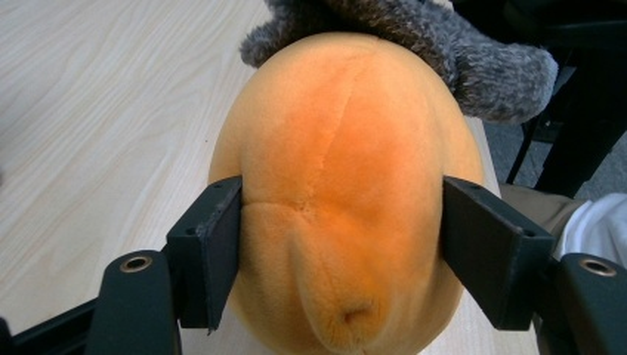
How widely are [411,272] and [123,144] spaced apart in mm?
222

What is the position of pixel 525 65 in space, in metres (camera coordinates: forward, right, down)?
(0.144, 0.096, -0.051)

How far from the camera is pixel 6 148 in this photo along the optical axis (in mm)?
222

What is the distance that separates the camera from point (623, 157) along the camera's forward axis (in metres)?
1.16

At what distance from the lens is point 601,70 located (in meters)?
0.35

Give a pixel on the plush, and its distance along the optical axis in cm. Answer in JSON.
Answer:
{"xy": [348, 200], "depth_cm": 8.1}

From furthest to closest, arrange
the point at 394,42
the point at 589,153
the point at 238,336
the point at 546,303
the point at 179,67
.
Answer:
the point at 589,153 → the point at 179,67 → the point at 238,336 → the point at 394,42 → the point at 546,303

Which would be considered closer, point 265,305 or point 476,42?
point 265,305

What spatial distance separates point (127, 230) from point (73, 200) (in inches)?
1.78

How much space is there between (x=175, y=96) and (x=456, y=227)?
0.25 meters

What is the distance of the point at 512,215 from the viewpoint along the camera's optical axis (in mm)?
73

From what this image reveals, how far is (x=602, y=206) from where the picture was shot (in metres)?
0.32

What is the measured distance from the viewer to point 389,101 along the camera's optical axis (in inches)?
3.44

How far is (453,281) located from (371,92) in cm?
6.3

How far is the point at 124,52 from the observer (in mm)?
301

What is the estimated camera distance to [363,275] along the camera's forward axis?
78 millimetres

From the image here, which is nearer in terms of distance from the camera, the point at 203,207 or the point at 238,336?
the point at 203,207

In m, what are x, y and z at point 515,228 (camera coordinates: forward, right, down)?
(0.067, 0.042, 0.011)
